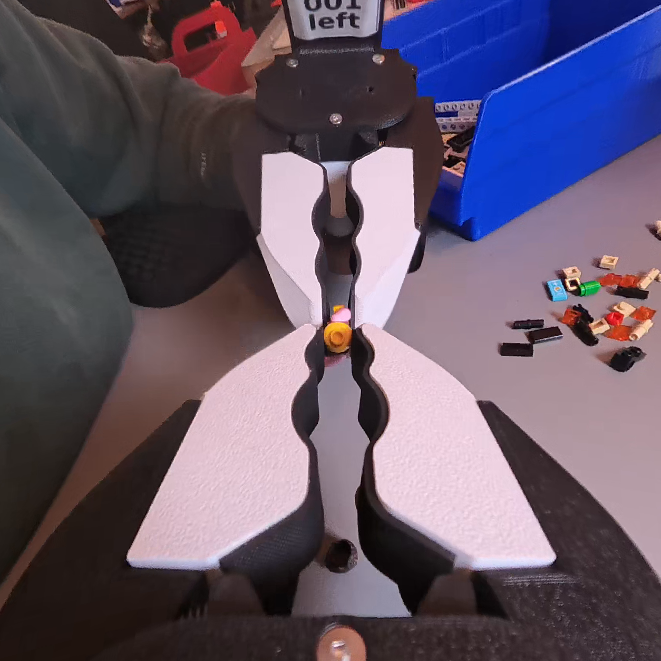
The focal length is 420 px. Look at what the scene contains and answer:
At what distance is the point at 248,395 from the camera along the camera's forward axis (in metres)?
0.096

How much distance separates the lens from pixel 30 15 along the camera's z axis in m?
0.331

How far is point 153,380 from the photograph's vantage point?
0.977 ft

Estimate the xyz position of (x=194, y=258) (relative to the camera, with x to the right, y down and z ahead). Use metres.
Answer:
(-0.113, -0.056, 0.362)

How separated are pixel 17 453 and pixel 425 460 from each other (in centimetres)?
25.0

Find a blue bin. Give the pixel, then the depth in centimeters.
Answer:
(603, 70), 26.8 centimeters

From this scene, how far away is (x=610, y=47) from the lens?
0.258m

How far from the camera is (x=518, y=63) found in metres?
0.474

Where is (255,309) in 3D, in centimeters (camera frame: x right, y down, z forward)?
(-5.6, -1.2, 32.4)

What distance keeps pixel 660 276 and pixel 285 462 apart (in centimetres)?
26.4

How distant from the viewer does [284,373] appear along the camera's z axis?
0.339ft

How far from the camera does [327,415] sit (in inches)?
9.40

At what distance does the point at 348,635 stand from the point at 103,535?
0.042m

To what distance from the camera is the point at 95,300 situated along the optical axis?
31.7 cm

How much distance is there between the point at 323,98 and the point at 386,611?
0.220 meters
